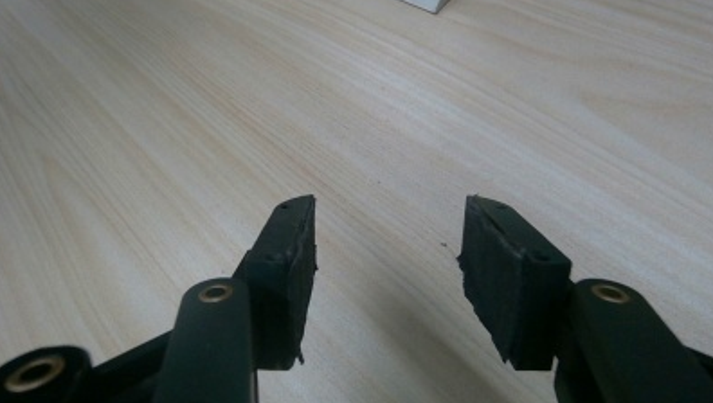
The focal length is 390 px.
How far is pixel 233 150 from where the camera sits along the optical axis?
0.18 metres

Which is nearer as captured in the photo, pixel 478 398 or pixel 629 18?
pixel 478 398

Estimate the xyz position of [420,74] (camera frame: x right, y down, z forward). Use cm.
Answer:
(2.9, -5.7, 17.5)

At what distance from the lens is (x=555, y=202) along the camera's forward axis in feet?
0.46

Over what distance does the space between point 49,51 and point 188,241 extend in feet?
0.59

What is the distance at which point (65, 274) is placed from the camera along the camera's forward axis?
168mm

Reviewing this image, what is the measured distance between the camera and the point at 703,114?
14.2cm

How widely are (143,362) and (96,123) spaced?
7.35 inches

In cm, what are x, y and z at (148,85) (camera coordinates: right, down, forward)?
(-11.1, -6.2, 20.8)

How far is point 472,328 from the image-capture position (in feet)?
0.42

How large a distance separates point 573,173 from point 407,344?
0.09 meters

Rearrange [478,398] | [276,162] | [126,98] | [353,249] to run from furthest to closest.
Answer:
[126,98] → [276,162] → [353,249] → [478,398]

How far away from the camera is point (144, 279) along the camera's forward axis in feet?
0.52

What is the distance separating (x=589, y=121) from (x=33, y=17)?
337 millimetres

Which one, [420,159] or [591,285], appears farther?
[420,159]

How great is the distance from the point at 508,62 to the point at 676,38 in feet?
0.21

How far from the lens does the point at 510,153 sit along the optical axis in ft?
0.49

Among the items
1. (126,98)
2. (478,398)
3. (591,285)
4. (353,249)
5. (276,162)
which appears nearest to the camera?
(591,285)

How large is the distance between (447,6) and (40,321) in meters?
0.23

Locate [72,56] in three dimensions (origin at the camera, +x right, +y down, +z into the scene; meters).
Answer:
(-0.170, -0.087, 0.232)

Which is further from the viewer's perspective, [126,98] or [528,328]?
[126,98]

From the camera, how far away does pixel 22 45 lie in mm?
246

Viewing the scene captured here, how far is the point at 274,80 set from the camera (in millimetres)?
191
